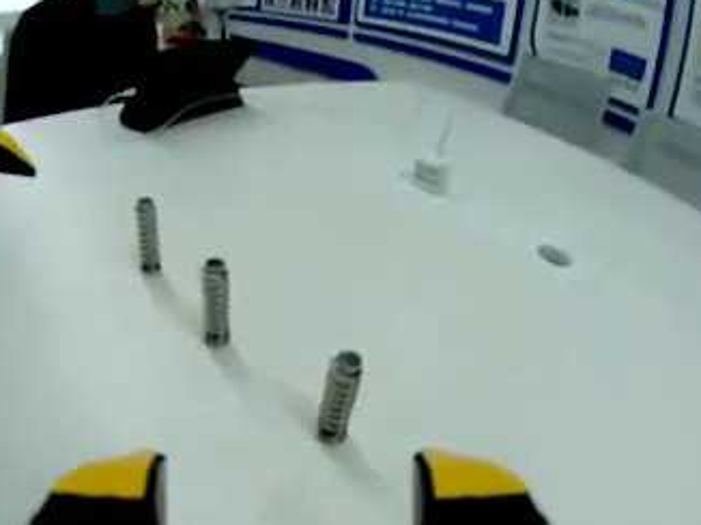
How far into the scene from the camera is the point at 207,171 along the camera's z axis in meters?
0.487

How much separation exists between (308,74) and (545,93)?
6.501 ft

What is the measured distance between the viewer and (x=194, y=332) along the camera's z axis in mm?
273

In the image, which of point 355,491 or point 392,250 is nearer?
point 355,491

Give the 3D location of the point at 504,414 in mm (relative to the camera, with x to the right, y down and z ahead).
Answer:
(96, 92, 256)

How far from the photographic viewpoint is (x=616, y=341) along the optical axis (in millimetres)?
333

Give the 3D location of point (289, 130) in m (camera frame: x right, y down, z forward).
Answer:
(-0.089, -0.198, 0.654)

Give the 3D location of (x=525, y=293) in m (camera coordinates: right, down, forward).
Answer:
(0.153, 0.028, 0.373)

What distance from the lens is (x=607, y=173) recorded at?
2.554 feet

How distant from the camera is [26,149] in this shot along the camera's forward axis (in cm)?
48.3

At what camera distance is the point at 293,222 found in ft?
1.352

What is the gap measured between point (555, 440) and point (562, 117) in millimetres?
1828

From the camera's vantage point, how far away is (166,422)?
212 mm

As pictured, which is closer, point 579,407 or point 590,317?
point 579,407

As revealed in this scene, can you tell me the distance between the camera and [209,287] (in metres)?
0.245

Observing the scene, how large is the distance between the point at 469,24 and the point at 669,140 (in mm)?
1668

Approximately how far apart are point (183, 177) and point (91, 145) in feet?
0.585

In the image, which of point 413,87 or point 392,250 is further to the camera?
point 413,87

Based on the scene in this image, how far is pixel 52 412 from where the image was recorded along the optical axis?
196mm

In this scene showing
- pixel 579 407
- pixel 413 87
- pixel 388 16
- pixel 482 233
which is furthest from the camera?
pixel 388 16

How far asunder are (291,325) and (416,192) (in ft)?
0.916

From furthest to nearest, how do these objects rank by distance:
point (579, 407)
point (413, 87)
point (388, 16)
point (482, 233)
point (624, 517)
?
1. point (388, 16)
2. point (413, 87)
3. point (482, 233)
4. point (579, 407)
5. point (624, 517)

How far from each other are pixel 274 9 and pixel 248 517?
12.405 feet
